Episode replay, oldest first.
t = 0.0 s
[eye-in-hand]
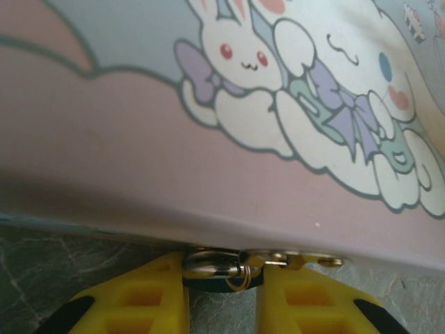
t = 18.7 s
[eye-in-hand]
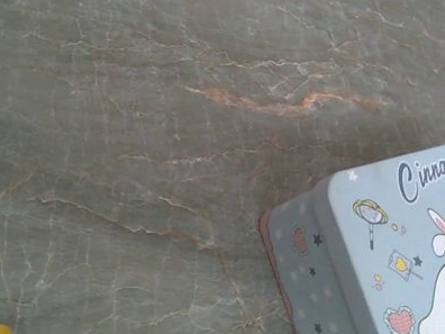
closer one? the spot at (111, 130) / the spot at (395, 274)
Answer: the spot at (395, 274)
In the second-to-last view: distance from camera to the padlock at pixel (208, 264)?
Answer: 0.073 meters
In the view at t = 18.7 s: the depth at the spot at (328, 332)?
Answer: 0.236 meters
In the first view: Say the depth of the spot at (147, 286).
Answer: 0.072 meters
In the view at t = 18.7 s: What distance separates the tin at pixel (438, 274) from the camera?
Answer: 0.230 meters
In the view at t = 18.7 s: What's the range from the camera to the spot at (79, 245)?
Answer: 0.231 meters
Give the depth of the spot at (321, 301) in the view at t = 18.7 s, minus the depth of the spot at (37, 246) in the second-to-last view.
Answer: 0.157 meters
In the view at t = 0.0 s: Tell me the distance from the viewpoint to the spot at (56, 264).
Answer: 0.080 meters
